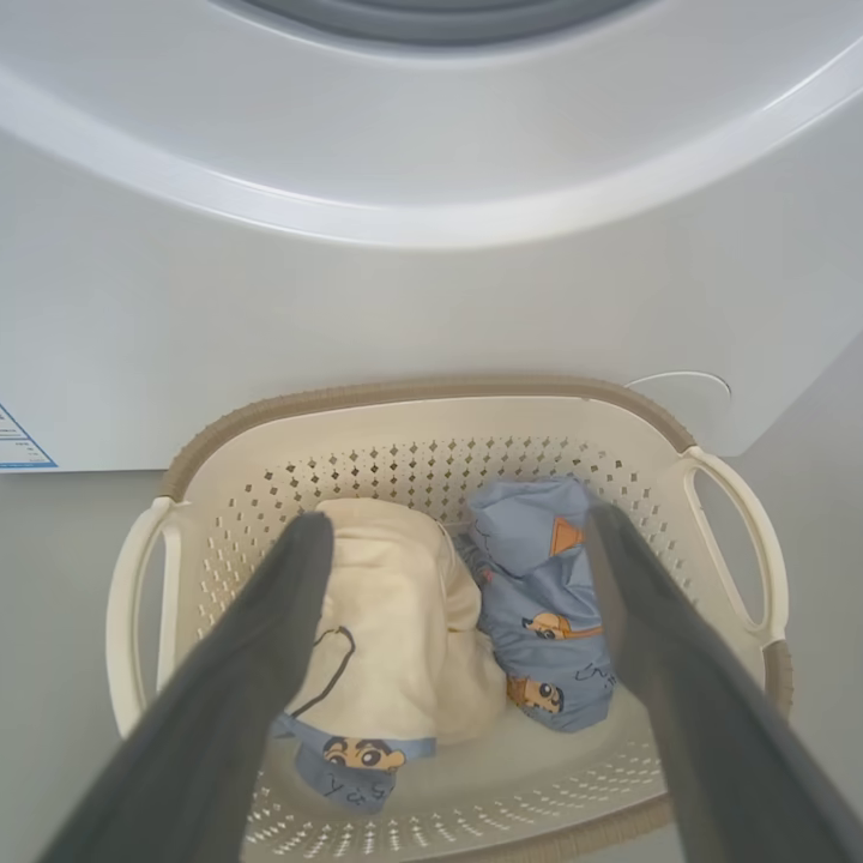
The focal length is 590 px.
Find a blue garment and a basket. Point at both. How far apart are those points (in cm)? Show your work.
Blue garment: pixel (520, 549), depth ≈ 34.8 cm
Basket: pixel (611, 441), depth ≈ 37.5 cm
Offset in the image plane ≈ 8.9 cm
Depth offset = 37.5 − 34.8 = 2.7 cm
Distance = √(offset in the image plane² + depth offset²) = √(8.9² + 2.7²) = 9.3 cm
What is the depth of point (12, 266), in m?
0.255
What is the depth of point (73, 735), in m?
0.340
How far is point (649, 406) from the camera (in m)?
0.349
